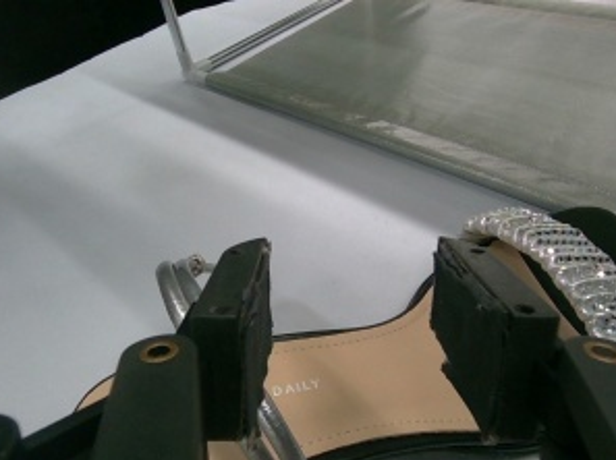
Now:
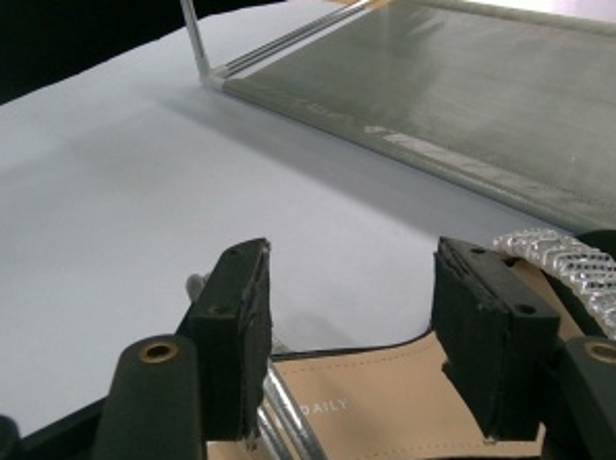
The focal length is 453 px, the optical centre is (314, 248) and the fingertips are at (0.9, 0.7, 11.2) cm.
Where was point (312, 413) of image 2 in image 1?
[284, 394]
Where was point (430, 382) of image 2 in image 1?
[404, 360]
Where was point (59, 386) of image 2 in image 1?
[45, 382]
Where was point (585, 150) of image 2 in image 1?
[564, 130]
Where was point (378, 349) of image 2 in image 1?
[355, 330]
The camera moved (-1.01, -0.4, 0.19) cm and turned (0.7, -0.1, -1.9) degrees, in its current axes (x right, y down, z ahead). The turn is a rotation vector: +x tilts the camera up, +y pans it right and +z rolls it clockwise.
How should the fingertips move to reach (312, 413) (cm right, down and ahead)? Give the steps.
In image 1: (284, 394)
Lens distortion: small
Corrected for the turn = (284, 394) rotated by (-0.7, 0.1, 1.9) degrees = (280, 399)
Parallax in x = 280 - 312 = -32 px
Pixels from centre = 280 - 314 = -34 px
Depth = (focal length × move right - pixels from centre × move ahead) / parallax = (453 × (-1.01) - (-34) × 0.19) / (-32) = (-457.53 - (-6.46)) / (-32) = -451.07 / (-32) = 14.1 cm
Right of the camera = (x - centre x) × depth / focal length = (312 - 314) × 14.1 / 453 = -0.1 cm
Down from the camera = (y - centre y) × depth / focal length = (413 - 248) × 14.1 / 453 = 5.1 cm
From the fingertips = (right, down, depth) - fingertips = (-0.1, 5.1, 14.1) - (0.9, 0.7, 11.2) = (-1.0, 4.4, 2.9) cm
Between the fingers? no
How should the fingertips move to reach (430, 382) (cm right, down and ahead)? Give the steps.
In image 1: (404, 360)
Lens distortion: small
Corrected for the turn = (404, 360) rotated by (-0.7, 0.1, 1.9) degrees = (401, 369)
Parallax in x = 401 - 430 = -29 px
Pixels from centre = 401 - 314 = 87 px
Depth = (focal length × move right - pixels from centre × move ahead) / parallax = (453 × (-1.01) - 87 × 0.19) / (-29) = (-457.53 - 16.53) / (-29) = -474.06 / (-29) = 16.3 cm
Right of the camera = (x - centre x) × depth / focal length = (430 - 314) × 16.3 / 453 = 4.2 cm
Down from the camera = (y - centre y) × depth / focal length = (382 - 248) × 16.3 / 453 = 4.8 cm
From the fingertips = (right, down, depth) - fingertips = (4.2, 4.8, 16.3) - (0.9, 0.7, 11.2) = (3.3, 4.1, 5.1) cm
Between the fingers? no
